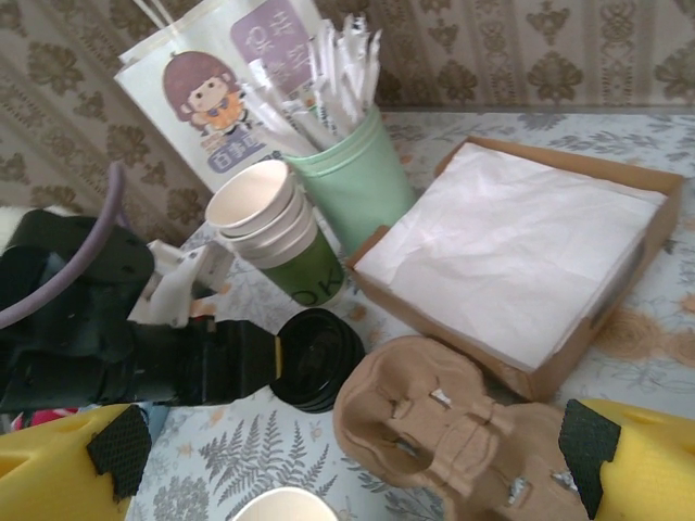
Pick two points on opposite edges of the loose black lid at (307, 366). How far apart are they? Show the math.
True span ≈ 8.6 cm
Edge pixels: (285, 402), (338, 317)
Apparent span = √((338 − 285)² + (402 − 317)²) = 100 px
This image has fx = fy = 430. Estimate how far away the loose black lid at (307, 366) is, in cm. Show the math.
Depth = focal length × true span / apparent span = 430 × 8.6 / 100 = 37.0 cm
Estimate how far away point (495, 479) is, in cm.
27.1
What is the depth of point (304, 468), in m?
0.363
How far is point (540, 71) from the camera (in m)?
0.535
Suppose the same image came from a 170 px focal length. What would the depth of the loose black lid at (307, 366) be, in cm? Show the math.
Depth = focal length × true span / apparent span = 170 × 8.6 / 100 = 14.6 cm
